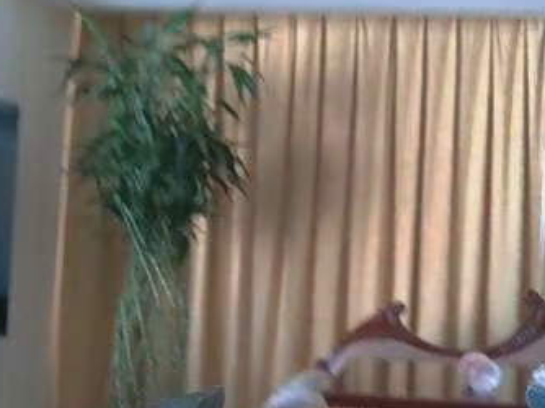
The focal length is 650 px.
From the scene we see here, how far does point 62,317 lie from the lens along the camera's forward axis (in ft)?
11.280

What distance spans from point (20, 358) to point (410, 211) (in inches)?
79.26

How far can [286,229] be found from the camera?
3304mm

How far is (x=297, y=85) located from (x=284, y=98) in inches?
3.74

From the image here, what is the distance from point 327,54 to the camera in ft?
11.029

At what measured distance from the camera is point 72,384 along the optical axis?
3.398 m

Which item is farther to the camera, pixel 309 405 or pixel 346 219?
pixel 346 219

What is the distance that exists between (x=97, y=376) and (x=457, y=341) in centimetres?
186.0

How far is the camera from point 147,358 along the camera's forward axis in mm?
2674

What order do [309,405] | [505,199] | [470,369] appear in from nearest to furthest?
[470,369]
[309,405]
[505,199]

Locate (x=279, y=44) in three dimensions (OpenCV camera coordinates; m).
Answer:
(0.048, -0.815, 3.387)

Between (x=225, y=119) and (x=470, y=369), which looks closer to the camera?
(x=470, y=369)

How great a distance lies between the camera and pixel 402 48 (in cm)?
328.9

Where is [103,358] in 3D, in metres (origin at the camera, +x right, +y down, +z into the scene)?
(-0.856, 0.793, 3.350)

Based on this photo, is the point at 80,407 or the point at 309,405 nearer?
the point at 309,405

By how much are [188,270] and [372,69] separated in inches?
55.01

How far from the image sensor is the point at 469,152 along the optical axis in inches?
124.21

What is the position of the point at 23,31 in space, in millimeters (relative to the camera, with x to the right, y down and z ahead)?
(-1133, -787, 3156)

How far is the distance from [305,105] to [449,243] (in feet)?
3.348

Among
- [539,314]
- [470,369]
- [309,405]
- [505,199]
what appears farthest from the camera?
[505,199]

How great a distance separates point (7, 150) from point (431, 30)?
2.058m

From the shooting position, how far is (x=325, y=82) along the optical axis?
3345mm

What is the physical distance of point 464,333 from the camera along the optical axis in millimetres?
3066
